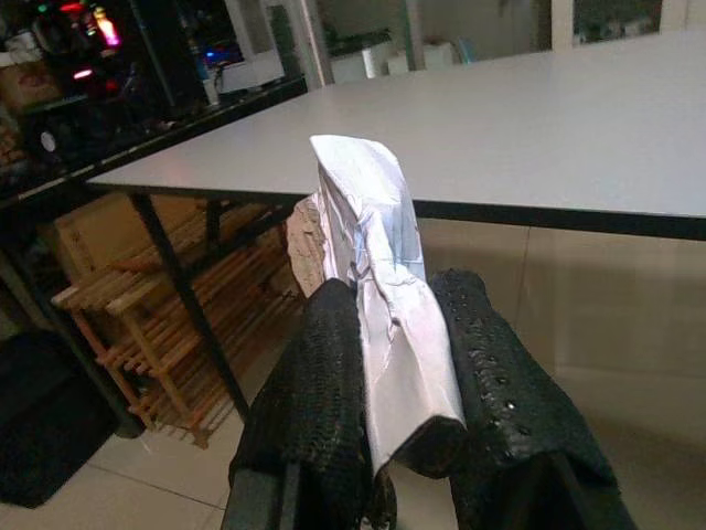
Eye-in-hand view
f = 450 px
* **the spot at pixel 290,229 camera range:** 0.14 m
* **the spot at pixel 618,154 depth (from camera):** 0.39 m
* **the spot at pixel 93,241 farther than the spot at pixel 435,336 by:** 1.05 m
* **farthest of the spot at pixel 154,339 and the spot at pixel 452,276:** the spot at pixel 154,339
* **the spot at pixel 93,241 / the spot at pixel 17,110 distance:** 0.43 m
* **depth of the spot at pixel 17,110:** 1.19 m
